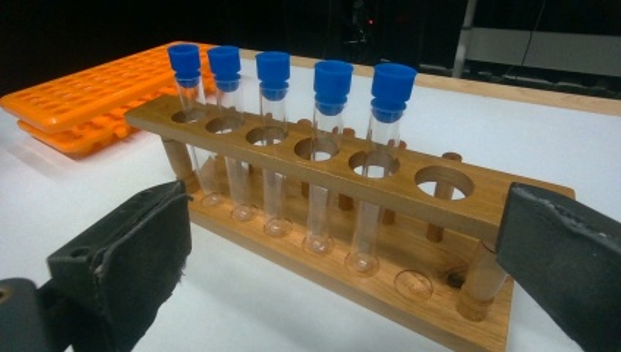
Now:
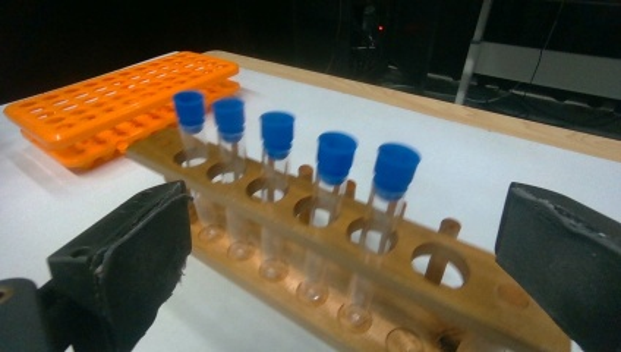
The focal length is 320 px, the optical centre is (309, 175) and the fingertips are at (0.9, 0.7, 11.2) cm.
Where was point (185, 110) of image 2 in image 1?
[181, 61]
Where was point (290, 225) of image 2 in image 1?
[292, 160]
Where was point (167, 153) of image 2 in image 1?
[165, 114]
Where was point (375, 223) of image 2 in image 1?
[376, 154]
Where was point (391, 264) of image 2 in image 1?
[395, 185]
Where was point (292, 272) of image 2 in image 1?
[296, 228]
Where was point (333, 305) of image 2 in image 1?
[339, 254]
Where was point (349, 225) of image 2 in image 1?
[350, 157]
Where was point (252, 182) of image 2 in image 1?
[252, 130]
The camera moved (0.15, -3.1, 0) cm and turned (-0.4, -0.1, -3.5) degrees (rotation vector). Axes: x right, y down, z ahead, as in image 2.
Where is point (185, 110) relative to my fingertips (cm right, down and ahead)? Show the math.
Same point in image 1: (181, 61)
Lens distortion: small
With the camera's turn undone = (181, 61) rotated by (0.4, 0.1, 3.5) degrees = (189, 51)
Disparity in y = 51 - 110 = -59 px
Pixels from centre = 51 - 175 = -124 px
Depth = (focal length × move down - pixels from centre × move ahead) / disparity = (320 × (-3.1) - (-124) × 0) / (-59) = (-992 - 0) / (-59) = -992 / (-59) = 16.8 cm
Right of the camera = (x - centre x) × depth / focal length = (185 - 309) × 16.8 / 320 = -6.5 cm
Down from the camera = (y - centre y) × depth / focal length = (110 - 175) × 16.8 / 320 = -3.4 cm
From the fingertips = (right, down, depth) - fingertips = (-6.5, -3.4, 16.8) - (0.9, 0.7, 11.2) = (-7.4, -4.1, 5.6) cm
Between the fingers? no
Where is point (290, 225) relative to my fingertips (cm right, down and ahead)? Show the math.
Same point in image 1: (292, 160)
Lens distortion: small
With the camera's turn undone = (292, 160) rotated by (0.4, 0.1, 3.5) degrees = (294, 157)
Disparity in y = 157 - 225 = -68 px
Pixels from centre = 157 - 175 = -18 px
Depth = (focal length × move down - pixels from centre × move ahead) / disparity = (320 × (-3.1) - (-18) × 0) / (-68) = (-992 - 0) / (-68) = -992 / (-68) = 14.6 cm
Right of the camera = (x - centre x) × depth / focal length = (290 - 309) × 14.6 / 320 = -0.9 cm
Down from the camera = (y - centre y) × depth / focal length = (225 - 175) × 14.6 / 320 = 2.3 cm
From the fingertips = (right, down, depth) - fingertips = (-0.9, 2.3, 14.6) - (0.9, 0.7, 11.2) = (-1.8, 1.6, 3.4) cm
Between the fingers? no
